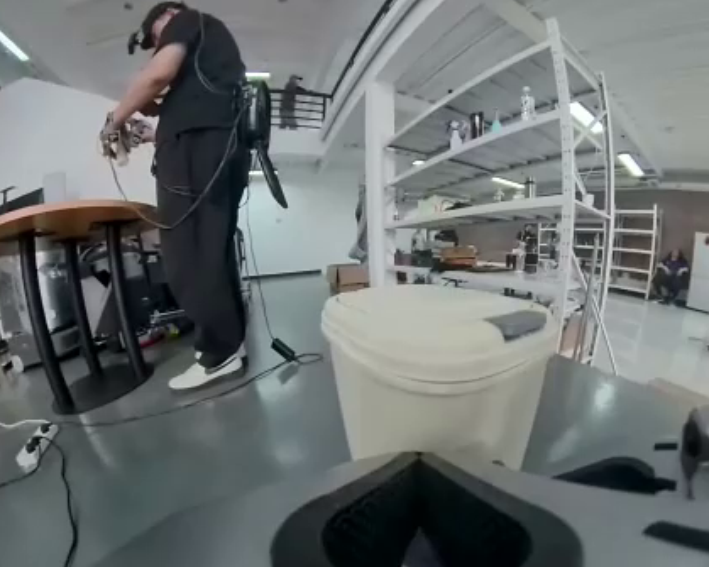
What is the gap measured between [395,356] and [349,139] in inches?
182.91

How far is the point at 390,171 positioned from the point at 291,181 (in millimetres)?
3653

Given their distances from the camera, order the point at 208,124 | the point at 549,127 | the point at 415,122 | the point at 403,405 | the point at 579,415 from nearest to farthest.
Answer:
the point at 403,405, the point at 579,415, the point at 208,124, the point at 549,127, the point at 415,122

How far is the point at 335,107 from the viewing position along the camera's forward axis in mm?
3583

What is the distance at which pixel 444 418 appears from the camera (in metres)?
0.168

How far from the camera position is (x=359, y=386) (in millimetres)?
234

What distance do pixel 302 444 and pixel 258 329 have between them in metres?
1.262

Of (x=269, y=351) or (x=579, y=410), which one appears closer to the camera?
(x=579, y=410)

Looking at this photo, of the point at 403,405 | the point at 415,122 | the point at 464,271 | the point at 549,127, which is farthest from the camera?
the point at 415,122

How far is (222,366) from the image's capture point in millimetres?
979

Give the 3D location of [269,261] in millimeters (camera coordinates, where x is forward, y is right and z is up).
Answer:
(5755, -1865, 502)

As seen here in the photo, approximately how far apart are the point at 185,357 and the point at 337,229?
5056mm

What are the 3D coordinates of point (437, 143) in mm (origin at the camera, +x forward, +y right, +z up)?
(2354, 760, 1428)

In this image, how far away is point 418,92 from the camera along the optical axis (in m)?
2.953

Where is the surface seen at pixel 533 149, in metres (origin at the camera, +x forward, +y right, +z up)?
(1.320, 1.082, 0.911)

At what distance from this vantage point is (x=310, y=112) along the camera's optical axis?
188.82 inches

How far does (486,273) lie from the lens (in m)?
1.547

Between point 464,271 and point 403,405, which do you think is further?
point 464,271

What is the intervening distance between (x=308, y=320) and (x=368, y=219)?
142.2cm

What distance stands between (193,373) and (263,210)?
5.194 metres

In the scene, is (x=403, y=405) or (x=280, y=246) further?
(x=280, y=246)

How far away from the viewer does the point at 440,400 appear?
16.4 cm

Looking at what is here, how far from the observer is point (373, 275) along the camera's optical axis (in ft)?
9.218
